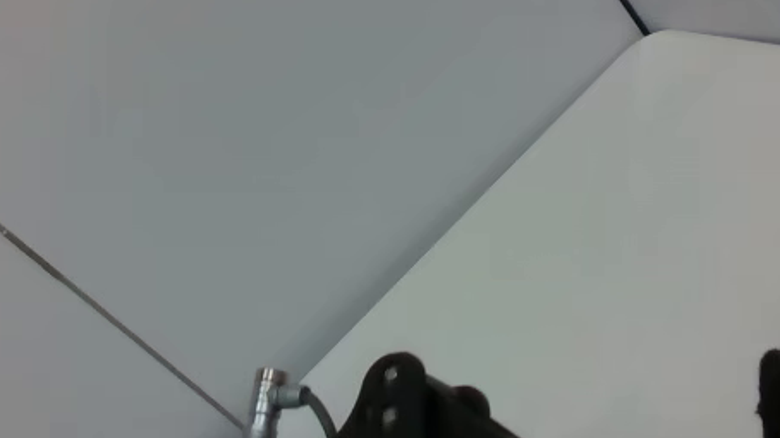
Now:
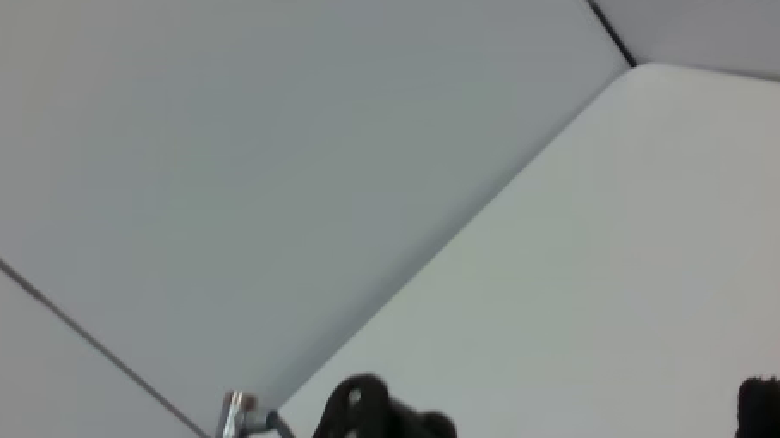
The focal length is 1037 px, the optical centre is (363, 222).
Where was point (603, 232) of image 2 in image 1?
[619, 204]
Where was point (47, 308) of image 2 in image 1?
[67, 288]
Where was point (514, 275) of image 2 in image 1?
[530, 248]
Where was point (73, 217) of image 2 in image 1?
[90, 197]
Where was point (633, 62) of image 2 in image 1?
[645, 30]
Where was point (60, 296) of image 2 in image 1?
[80, 276]
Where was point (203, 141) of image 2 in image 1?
[218, 119]
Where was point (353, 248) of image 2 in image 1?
[368, 222]
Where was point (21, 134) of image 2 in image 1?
[37, 116]
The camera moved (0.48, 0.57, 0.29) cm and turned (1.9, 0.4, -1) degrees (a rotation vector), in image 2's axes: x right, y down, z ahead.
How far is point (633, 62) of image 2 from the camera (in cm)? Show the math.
Same point in image 1: (645, 30)
Lens distortion: small
With the camera's turn undone = (645, 30) rotated by (-1.9, -0.4, 1) degrees = (639, 71)
Disparity in y = 71 - 62 = 9 px, too small to triangulate
Depth ≈ 76.5 cm
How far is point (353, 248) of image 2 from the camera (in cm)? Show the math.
Same point in image 1: (368, 222)
Lens distortion: small
With the camera's turn undone = (368, 222) rotated by (-1.9, -0.4, 1) degrees = (360, 256)
Disparity in y = 256 - 248 = 8 px, too small to triangulate
Depth ≈ 71.8 cm
